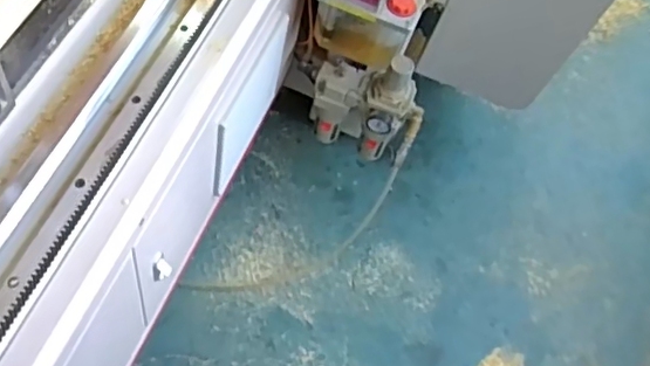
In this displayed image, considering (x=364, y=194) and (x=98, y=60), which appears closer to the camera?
(x=98, y=60)

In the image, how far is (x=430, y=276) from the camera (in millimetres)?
1653

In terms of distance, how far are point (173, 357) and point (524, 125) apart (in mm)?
1044

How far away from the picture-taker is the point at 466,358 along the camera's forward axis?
1596 mm

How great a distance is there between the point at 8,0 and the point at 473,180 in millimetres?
1314

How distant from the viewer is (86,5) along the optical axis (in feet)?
2.749

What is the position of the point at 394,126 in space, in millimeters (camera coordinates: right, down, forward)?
(139, -122, 1441)

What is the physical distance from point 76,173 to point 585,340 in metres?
1.331

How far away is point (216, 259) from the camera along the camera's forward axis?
1.557 meters

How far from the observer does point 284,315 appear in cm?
153.9

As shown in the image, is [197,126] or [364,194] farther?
[364,194]

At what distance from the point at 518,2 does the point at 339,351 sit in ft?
2.963

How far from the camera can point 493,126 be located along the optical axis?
1.867 metres

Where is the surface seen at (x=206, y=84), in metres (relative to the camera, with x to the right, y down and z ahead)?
(-0.166, -0.137, 0.920)

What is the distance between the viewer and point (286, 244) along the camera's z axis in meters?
1.615

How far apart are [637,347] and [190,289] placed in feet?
3.465

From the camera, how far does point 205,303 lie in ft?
4.985

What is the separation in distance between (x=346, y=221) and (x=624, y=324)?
702 mm

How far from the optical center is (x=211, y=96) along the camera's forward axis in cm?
93.7

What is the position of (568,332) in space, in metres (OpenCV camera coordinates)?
(0.557, 0.341, 1.683)
